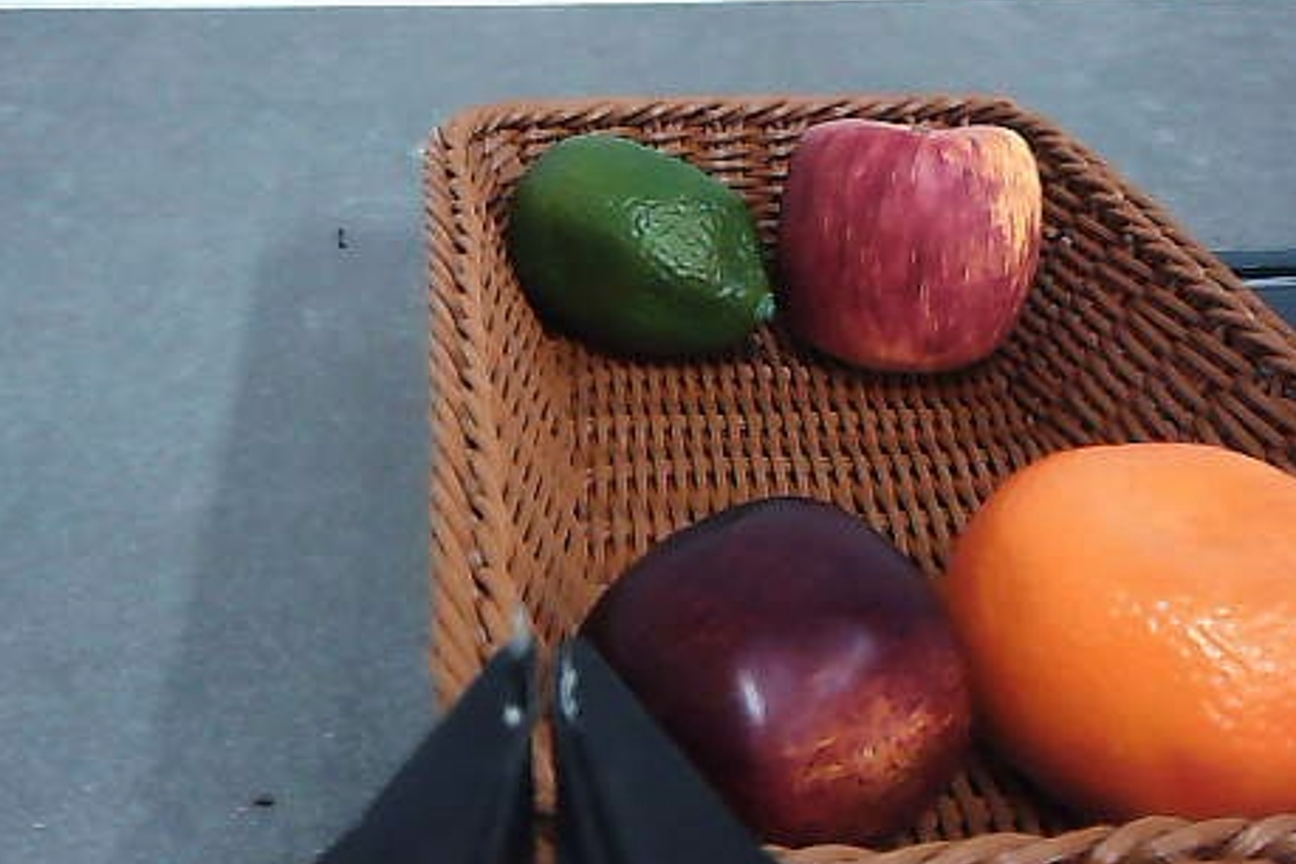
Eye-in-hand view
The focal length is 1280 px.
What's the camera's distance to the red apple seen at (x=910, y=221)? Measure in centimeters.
33.3 centimeters.
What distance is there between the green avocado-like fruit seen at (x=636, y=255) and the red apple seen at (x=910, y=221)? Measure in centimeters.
Around 7.2 centimeters.
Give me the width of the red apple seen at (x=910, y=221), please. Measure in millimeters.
Somewhere near 67 millimeters.
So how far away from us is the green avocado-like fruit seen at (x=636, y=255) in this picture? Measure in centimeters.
I'd estimate 34.9 centimeters.
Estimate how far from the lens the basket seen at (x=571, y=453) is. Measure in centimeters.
33.7 centimeters, roughly.
